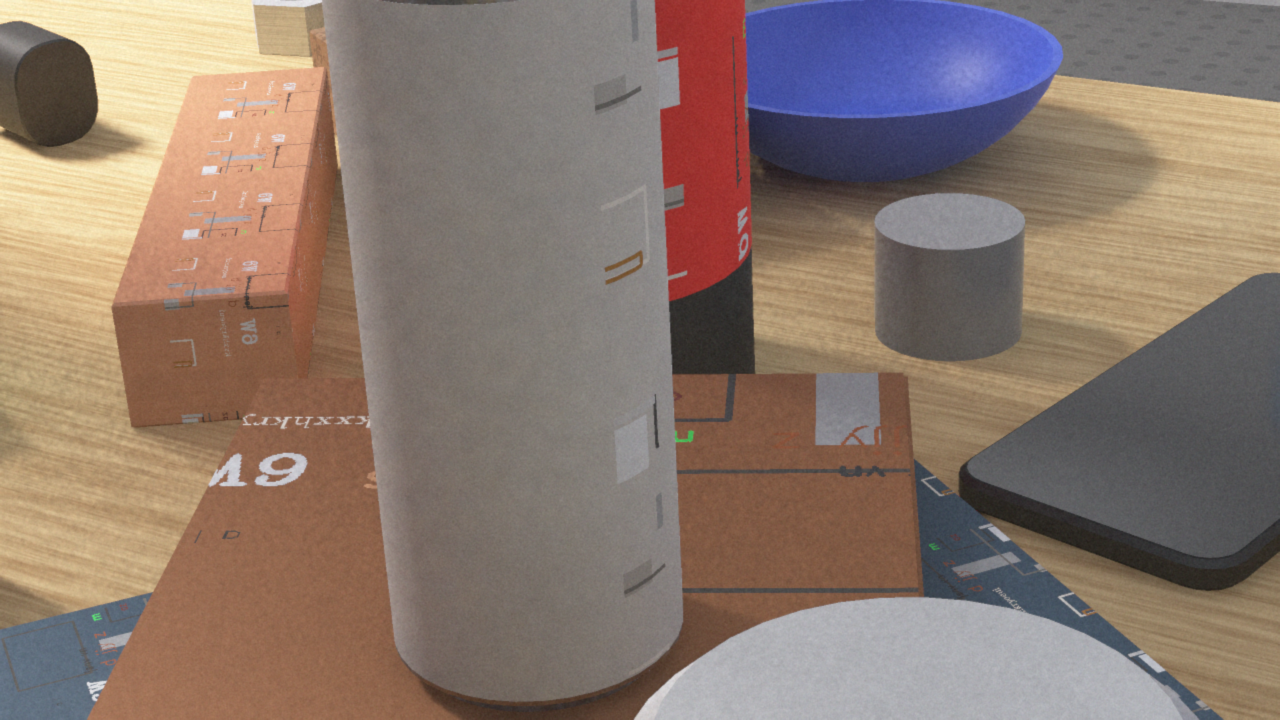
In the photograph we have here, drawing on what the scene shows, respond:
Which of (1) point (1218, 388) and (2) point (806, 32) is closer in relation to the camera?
(1) point (1218, 388)

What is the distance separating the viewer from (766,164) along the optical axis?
2.430 feet

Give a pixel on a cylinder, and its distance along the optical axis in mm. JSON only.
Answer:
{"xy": [949, 276], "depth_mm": 588}

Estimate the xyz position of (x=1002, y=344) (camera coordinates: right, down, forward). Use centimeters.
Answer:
(9.9, -0.4, 60.1)

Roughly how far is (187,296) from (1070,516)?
0.232m

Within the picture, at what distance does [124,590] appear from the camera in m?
0.511

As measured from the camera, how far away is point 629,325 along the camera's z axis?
36.0 centimetres

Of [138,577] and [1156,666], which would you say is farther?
[138,577]

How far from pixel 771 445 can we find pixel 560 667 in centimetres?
10.8

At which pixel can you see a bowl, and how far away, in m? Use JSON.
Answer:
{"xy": [889, 78], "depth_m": 0.781}

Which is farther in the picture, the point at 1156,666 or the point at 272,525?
the point at 272,525

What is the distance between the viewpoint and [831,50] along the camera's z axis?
78.6cm

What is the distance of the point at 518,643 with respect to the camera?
1.233 ft

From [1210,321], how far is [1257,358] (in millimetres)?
25

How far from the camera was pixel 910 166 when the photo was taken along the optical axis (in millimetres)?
699

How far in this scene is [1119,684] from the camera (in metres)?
0.245

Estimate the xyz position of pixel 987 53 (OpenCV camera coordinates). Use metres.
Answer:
(0.120, -0.106, 0.765)

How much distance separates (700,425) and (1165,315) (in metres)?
0.193

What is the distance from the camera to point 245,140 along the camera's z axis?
679 mm
